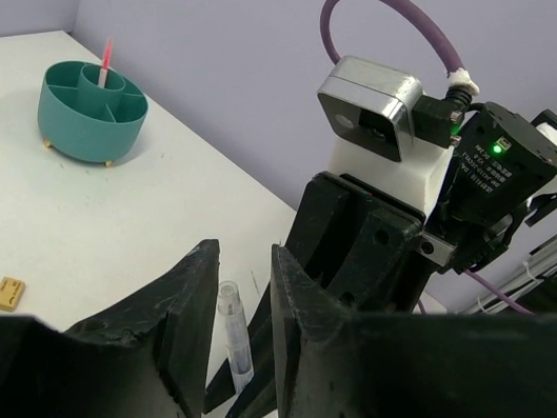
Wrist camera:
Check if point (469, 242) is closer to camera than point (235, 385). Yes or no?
No.
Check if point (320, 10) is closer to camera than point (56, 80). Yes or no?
No.
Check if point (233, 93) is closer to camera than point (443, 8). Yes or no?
No.
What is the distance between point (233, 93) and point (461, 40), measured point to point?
39.9 cm.
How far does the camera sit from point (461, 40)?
62.3 cm.
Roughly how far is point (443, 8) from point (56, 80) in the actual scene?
57.6 cm.
